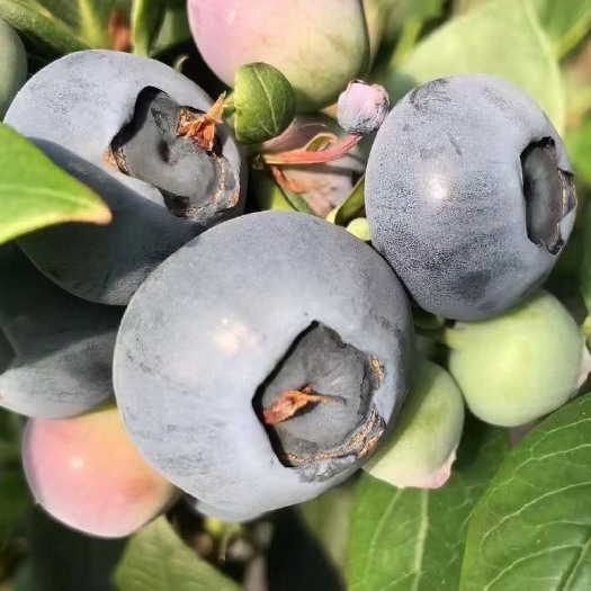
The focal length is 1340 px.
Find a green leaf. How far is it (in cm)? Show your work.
Location: (166, 564)
Edge pixels: (125, 553), (238, 587)
Size in pixels = √((238 - 125)² + (587 - 553)²) = 118 px
Actual size ≈ 1.1 cm
Depth = focal length · actual size / size in pixels = 1340 · 1.1 / 118 = 12.5 cm
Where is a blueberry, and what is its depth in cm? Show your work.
Location: (262, 360)
Edge pixels: (161, 471), (368, 248)
Size in pixels = √((368 - 161)² + (471 - 248)²) = 304 px
Actual size ≈ 1.8 cm
Depth = focal length · actual size / size in pixels = 1340 · 1.8 / 304 = 7.9 cm
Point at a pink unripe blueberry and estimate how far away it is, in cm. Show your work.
Location: (92, 474)
Edge pixels: (25, 431), (157, 515)
Size in pixels = √((157 - 25)² + (515 - 431)²) = 156 px
Actual size ≈ 1.2 cm
Depth = focal length · actual size / size in pixels = 1340 · 1.2 / 156 = 10.3 cm
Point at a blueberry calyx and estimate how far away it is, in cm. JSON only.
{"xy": [175, 155], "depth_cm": 8.2}
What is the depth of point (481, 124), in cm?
8.2
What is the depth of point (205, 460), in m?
0.078
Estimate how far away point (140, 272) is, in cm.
8.3
